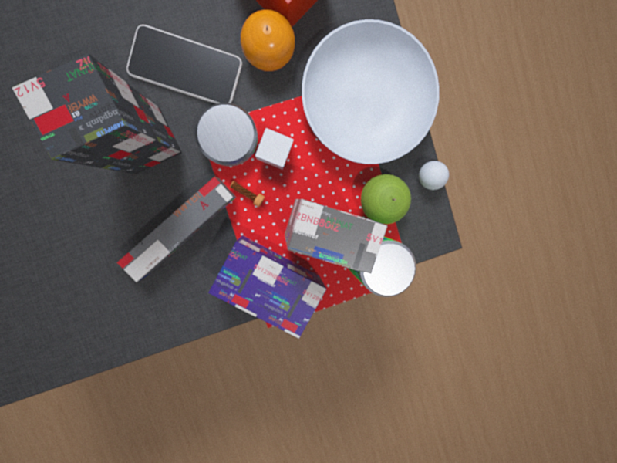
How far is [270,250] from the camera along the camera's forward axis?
548mm

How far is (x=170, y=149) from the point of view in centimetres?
48.0

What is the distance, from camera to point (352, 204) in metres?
0.559

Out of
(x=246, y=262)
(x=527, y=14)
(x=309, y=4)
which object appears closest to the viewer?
(x=246, y=262)

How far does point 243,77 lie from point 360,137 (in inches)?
7.66

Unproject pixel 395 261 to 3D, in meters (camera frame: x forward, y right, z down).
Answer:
(0.459, 0.111, 0.038)

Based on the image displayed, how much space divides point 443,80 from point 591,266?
0.932 metres

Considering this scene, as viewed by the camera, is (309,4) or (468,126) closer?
(309,4)

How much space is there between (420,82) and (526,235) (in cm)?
111.1

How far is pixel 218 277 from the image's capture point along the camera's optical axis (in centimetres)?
46.9

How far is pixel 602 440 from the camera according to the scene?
4.891 feet

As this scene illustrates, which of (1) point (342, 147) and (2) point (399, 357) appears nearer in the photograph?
(1) point (342, 147)

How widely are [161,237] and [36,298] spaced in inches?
8.71

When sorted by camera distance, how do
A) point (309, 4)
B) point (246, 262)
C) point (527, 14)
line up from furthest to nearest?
point (527, 14) > point (309, 4) > point (246, 262)

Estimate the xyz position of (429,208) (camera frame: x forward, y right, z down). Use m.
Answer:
(0.571, 0.192, -0.036)

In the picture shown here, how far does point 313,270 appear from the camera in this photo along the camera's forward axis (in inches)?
22.17

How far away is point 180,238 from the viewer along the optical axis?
499mm

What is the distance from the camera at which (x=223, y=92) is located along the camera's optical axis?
0.520m

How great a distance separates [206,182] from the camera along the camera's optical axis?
1.762ft

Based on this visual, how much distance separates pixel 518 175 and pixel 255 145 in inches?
47.59

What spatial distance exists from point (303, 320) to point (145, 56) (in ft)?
1.408

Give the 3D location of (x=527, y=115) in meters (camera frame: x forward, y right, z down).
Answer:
(1.336, 0.816, -0.432)

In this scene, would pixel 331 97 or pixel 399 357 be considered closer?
pixel 331 97
